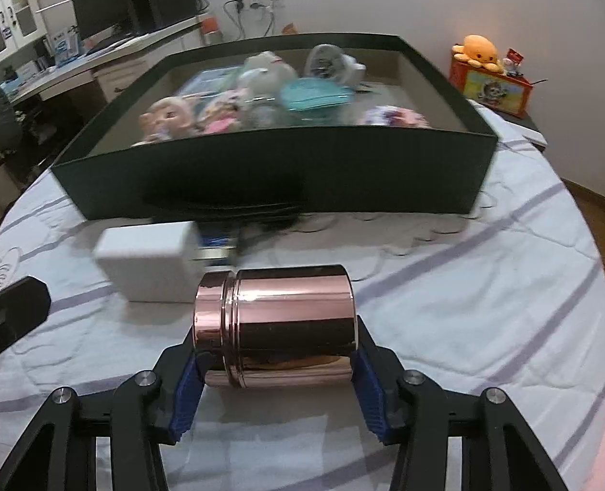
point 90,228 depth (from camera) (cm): 17.8
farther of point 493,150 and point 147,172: point 147,172
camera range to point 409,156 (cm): 13.8
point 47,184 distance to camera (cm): 22.6
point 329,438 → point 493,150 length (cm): 15.6
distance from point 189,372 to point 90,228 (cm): 16.5
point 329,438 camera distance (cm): 9.6
